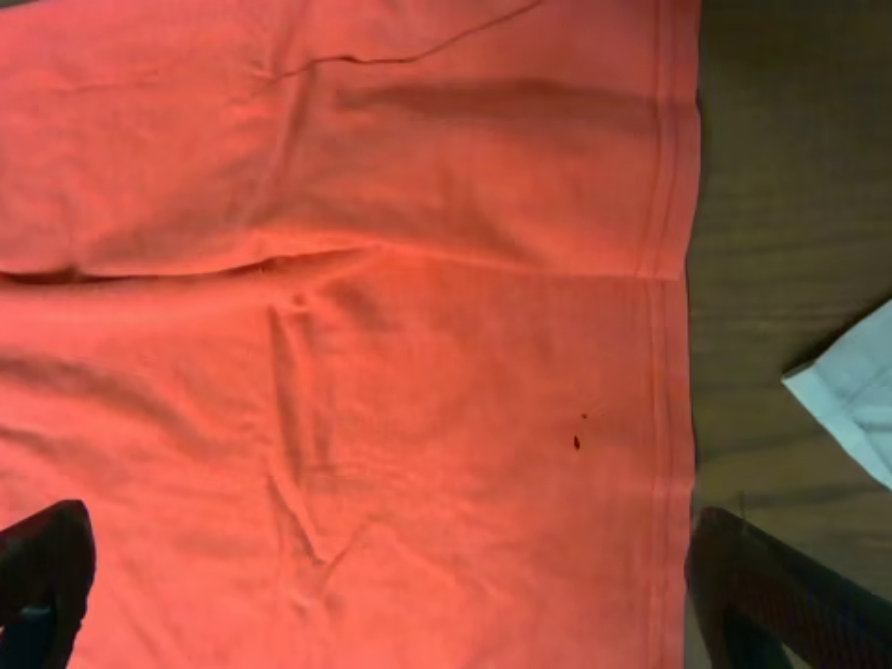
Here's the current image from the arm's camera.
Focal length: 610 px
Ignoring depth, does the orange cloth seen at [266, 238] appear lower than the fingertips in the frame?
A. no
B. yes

A

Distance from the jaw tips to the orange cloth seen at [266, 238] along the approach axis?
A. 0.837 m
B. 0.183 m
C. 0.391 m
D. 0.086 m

B

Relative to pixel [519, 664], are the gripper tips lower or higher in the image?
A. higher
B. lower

A

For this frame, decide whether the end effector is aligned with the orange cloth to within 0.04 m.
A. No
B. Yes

A

